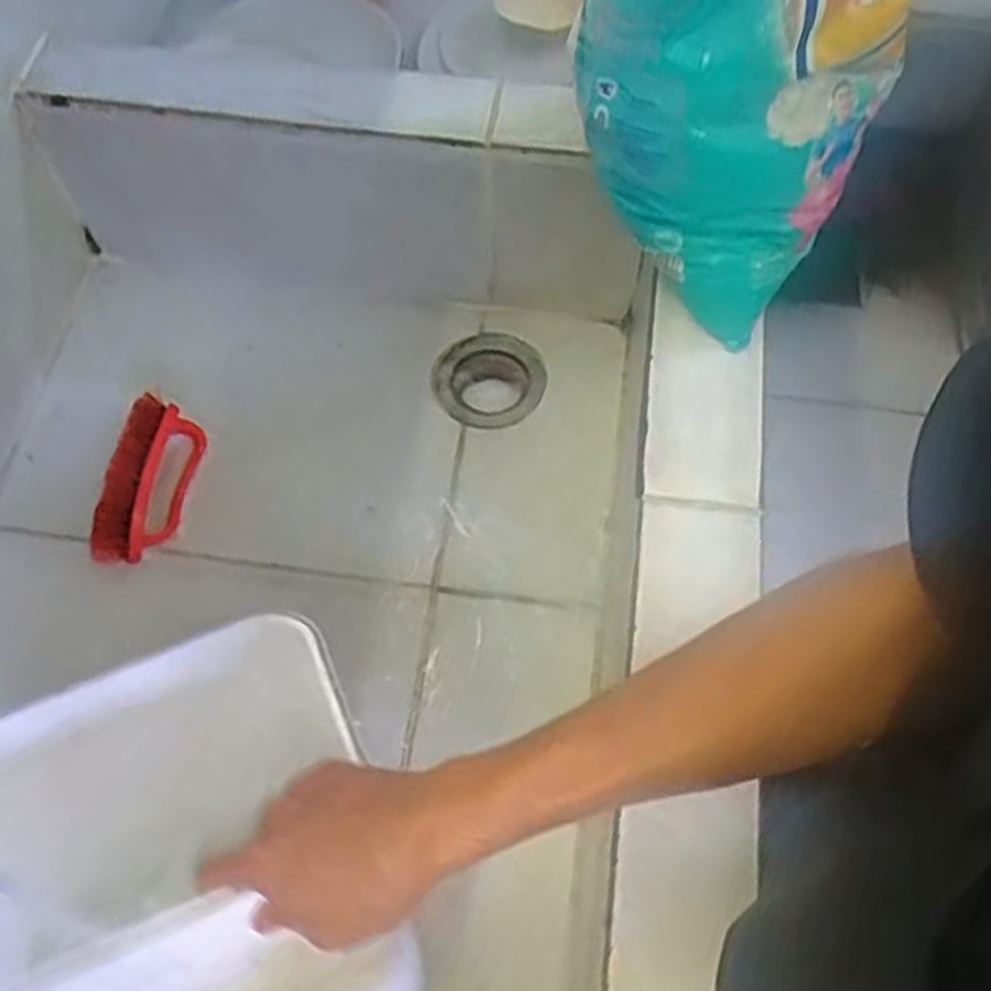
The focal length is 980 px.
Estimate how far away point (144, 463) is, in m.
0.81
